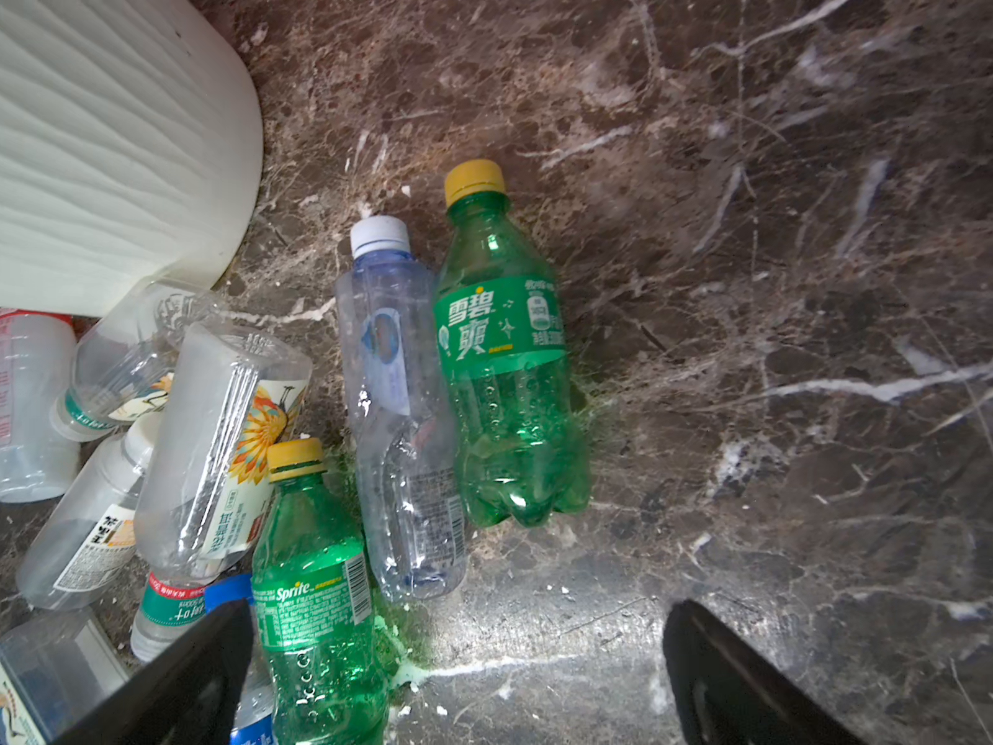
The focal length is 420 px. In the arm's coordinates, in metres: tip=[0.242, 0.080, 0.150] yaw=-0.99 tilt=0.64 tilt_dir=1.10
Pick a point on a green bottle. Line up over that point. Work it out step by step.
Green bottle: at (499, 329)
Spot straight below the gripper: (526, 532)
Error right in the picture ≈ -0.010 m
Error up in the picture ≈ 0.078 m
Picture right, in the arm's axes = (cos(yaw), sin(yaw)) = (cos(-0.99), sin(-0.99)) = (0.549, -0.836)
Picture up, in the arm's axes = (-sin(yaw), cos(yaw)) = (0.836, 0.549)
Move = error right * picture right + error up * picture up = -0.010 * (0.549, -0.836) + 0.078 * (0.836, 0.549) = (0.060, 0.051) m
Goal = tip + move = (0.242, 0.080) + (0.060, 0.051) = (0.302, 0.131) m
Length of the move = sqrt(0.060^2 + 0.051^2) = 0.079 m
Lined up to begin with (within 0.02 m)? 0.079 >= 0.02, so no
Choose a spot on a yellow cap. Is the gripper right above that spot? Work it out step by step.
Yellow cap: at (475, 177)
Spot straight below the gripper: (526, 532)
Error right in the picture ≈ -0.025 m
Error up in the picture ≈ 0.152 m
Picture right, in the arm's axes = (cos(yaw), sin(yaw)) = (cos(-0.99), sin(-0.99)) = (0.549, -0.836)
Picture up, in the arm's axes = (-sin(yaw), cos(yaw)) = (0.836, 0.549)
Move = error right * picture right + error up * picture up = -0.025 * (0.549, -0.836) + 0.152 * (0.836, 0.549) = (0.113, 0.104) m
Goal = tip + move = (0.242, 0.080) + (0.113, 0.104) = (0.355, 0.184) m
Length of the move = sqrt(0.113^2 + 0.104^2) = 0.154 m
Lined up (within 0.02 m)? 0.154 >= 0.02, so no
